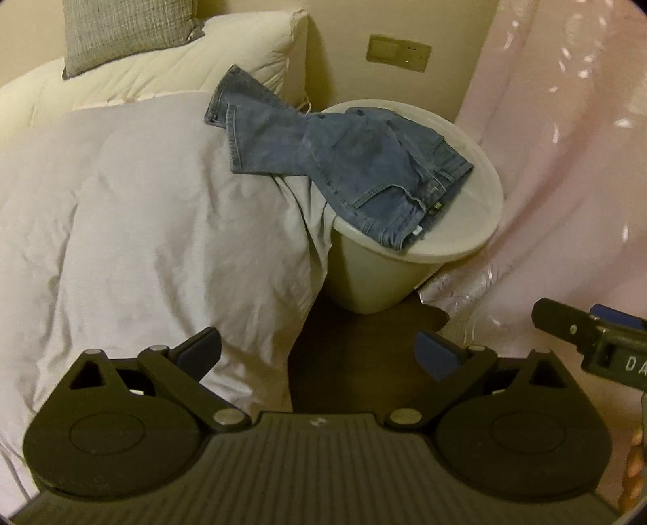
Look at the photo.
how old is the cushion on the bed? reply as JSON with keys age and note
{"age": null, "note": "can't tell the cushion's age from a photo"}
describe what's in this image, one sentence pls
A gripper's black jaws face a bed with pale bedding and a small round table, with a pair of denim bottoms draped across the two and a shiny pink curtain on the right.
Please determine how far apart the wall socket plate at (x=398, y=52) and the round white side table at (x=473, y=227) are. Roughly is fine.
A straight line from the wall socket plate at (x=398, y=52) to the round white side table at (x=473, y=227) would be 48 cm long.
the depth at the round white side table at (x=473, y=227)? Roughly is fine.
The range from the camera to the round white side table at (x=473, y=227) is 55 cm.
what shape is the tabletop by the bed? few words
round, like a disc
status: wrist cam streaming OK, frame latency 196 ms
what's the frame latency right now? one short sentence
Frame latency is 196 ms.
